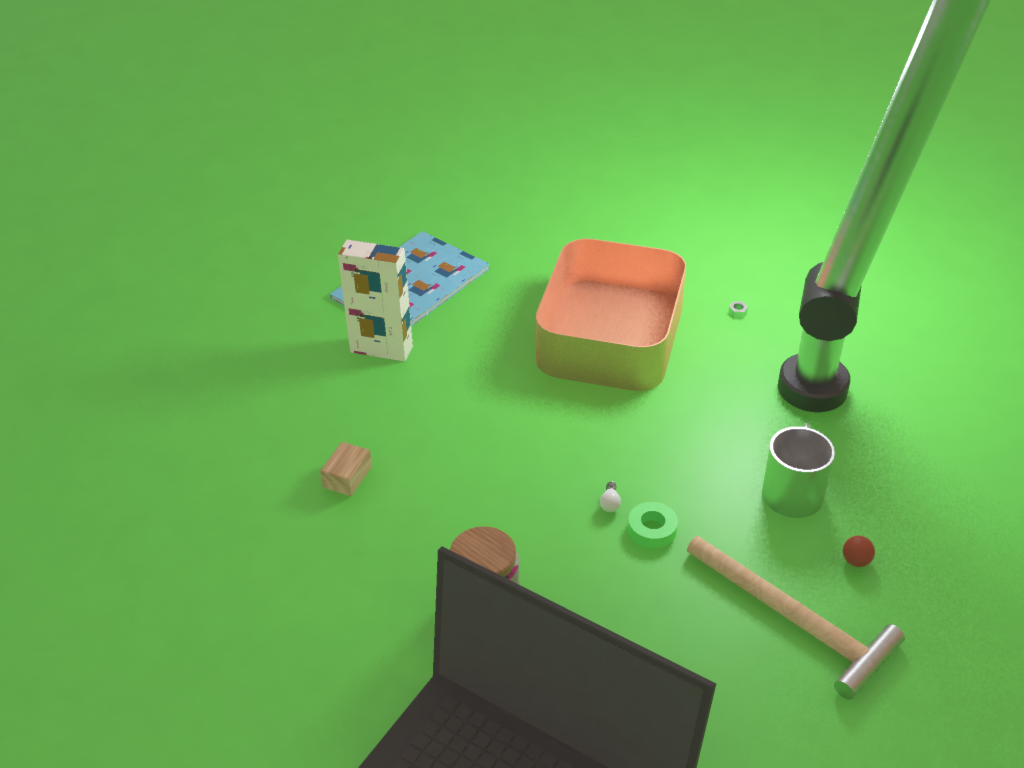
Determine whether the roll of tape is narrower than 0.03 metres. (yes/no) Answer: no
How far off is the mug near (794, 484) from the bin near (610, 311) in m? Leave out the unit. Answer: 0.48
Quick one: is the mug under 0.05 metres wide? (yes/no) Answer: no
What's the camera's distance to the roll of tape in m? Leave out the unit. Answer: 1.60
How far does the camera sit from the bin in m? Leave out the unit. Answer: 1.97
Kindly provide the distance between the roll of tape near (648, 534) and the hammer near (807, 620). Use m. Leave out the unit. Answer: 0.23
